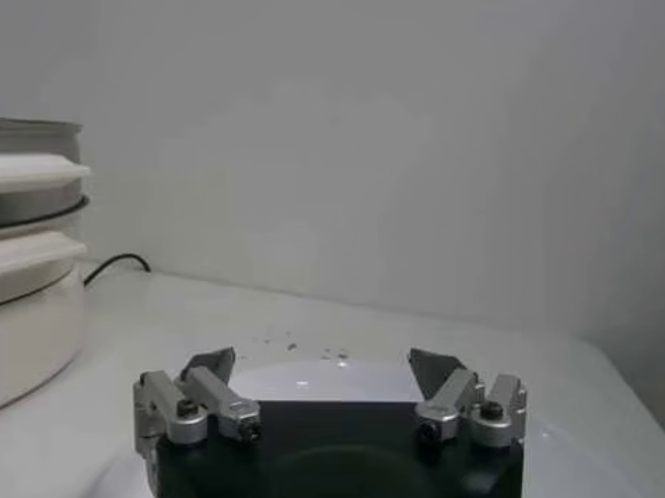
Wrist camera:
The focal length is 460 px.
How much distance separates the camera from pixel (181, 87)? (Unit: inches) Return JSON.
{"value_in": 24.3}

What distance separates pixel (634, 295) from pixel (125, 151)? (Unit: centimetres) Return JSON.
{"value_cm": 69.5}

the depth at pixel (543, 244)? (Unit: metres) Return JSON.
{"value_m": 0.559}

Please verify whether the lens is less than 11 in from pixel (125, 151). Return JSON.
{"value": false}

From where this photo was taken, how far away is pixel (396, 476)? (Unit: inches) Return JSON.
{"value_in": 5.1}

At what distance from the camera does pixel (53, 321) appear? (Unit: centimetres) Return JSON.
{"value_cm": 37.3}

